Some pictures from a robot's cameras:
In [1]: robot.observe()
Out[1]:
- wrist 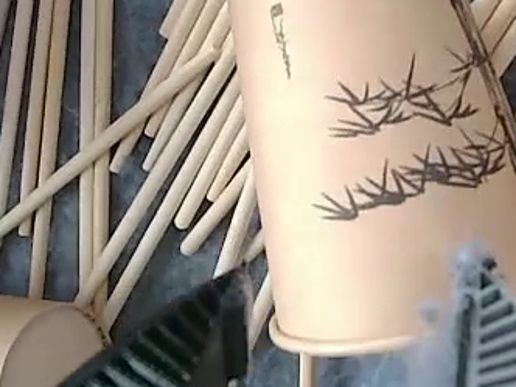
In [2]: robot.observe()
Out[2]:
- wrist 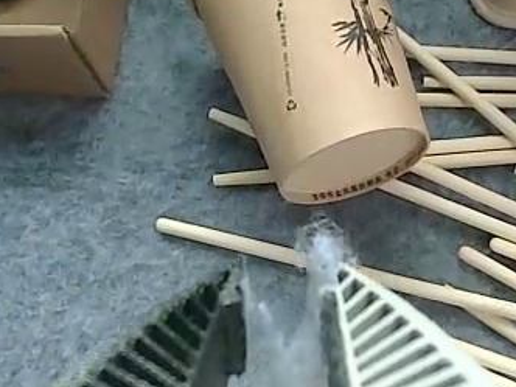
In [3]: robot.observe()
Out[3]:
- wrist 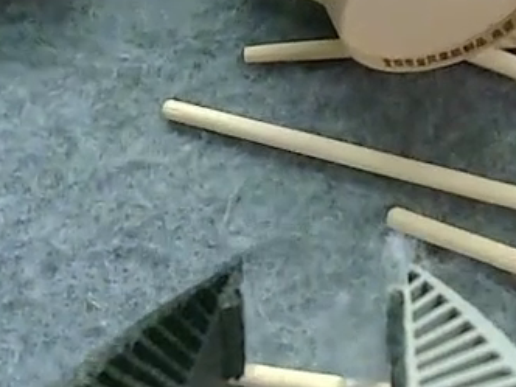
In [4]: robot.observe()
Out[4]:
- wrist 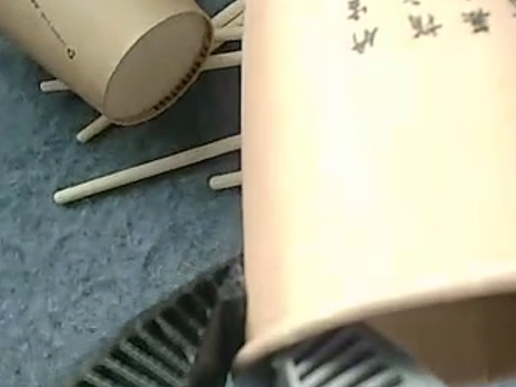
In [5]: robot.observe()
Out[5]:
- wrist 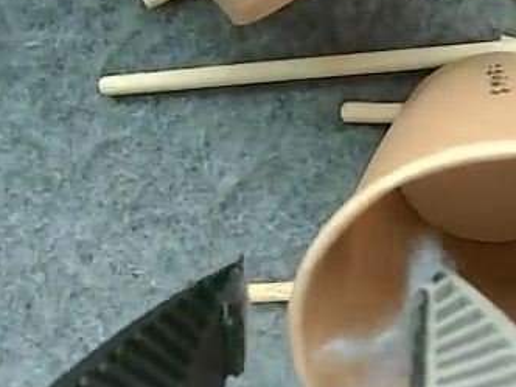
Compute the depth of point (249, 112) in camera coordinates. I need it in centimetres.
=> about 20cm
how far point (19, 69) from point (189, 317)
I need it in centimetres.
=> about 13cm
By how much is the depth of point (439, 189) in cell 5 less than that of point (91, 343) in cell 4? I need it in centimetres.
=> 11cm
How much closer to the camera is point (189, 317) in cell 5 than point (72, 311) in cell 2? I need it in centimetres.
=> 16cm
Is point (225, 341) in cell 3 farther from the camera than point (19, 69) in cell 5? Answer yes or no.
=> no
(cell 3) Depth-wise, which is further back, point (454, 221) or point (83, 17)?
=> point (83, 17)
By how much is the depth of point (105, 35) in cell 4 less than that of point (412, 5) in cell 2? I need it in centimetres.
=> 6cm
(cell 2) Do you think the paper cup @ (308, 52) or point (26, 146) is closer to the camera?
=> the paper cup @ (308, 52)
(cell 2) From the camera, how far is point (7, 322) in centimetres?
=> about 27cm
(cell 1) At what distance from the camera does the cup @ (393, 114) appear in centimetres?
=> about 14cm
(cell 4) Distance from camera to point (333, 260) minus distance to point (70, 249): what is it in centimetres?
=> about -20cm
